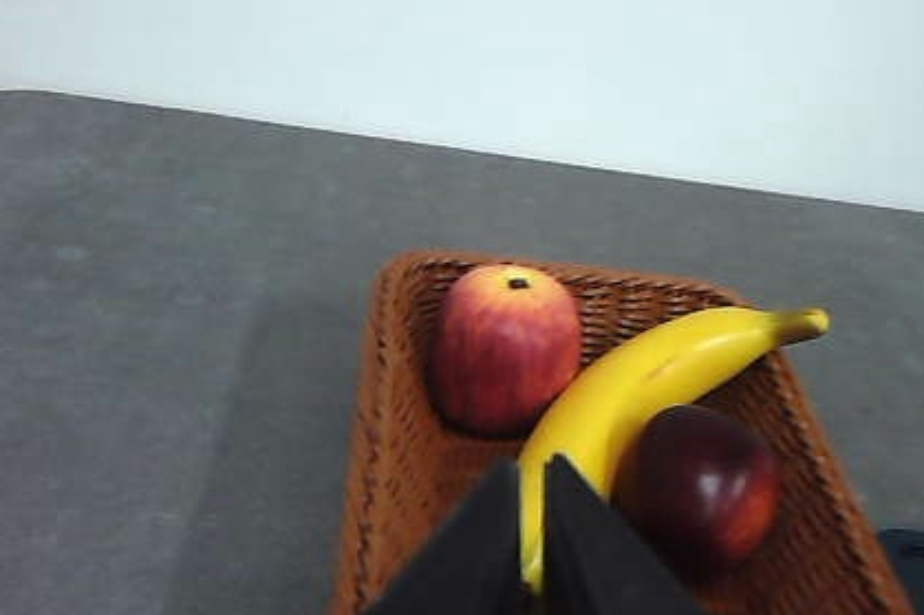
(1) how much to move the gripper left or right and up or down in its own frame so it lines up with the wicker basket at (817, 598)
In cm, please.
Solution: Right 10.4 cm; down 18.2 cm
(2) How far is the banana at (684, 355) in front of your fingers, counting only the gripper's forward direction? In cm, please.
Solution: 30.3 cm
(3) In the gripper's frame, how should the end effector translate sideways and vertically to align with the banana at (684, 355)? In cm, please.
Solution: Right 6.8 cm; down 13.5 cm
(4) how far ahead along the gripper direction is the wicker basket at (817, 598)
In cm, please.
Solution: 19.8 cm
